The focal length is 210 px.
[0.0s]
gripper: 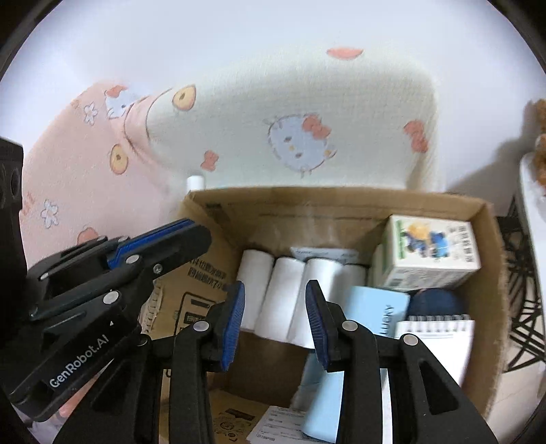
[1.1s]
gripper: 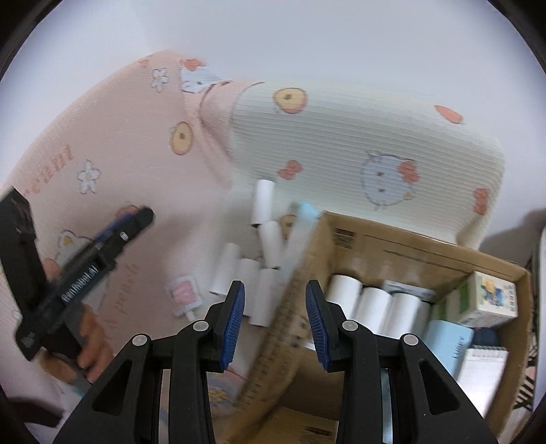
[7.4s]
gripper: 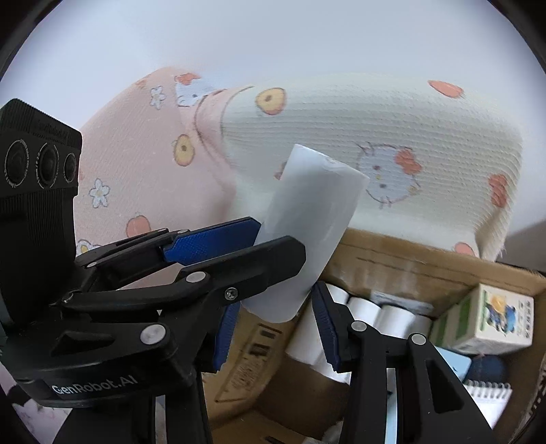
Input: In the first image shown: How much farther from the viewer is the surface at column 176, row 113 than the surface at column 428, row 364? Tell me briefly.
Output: by 0.259 m
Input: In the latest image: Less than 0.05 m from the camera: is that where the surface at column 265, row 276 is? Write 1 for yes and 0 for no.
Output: 0
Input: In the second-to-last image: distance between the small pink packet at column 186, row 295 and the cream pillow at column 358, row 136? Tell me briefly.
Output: Estimated: 0.440 m.
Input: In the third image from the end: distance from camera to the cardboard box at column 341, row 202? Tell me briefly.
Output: It's 0.161 m away.
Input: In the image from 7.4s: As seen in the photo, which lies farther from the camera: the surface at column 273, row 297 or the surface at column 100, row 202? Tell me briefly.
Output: the surface at column 100, row 202
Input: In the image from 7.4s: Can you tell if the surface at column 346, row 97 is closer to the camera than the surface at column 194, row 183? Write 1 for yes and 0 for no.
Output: 1
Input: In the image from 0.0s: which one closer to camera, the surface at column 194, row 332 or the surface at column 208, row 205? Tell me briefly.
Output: The surface at column 194, row 332 is the nearer one.
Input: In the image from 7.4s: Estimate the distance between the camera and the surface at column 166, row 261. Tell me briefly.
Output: Maybe 0.112 m.
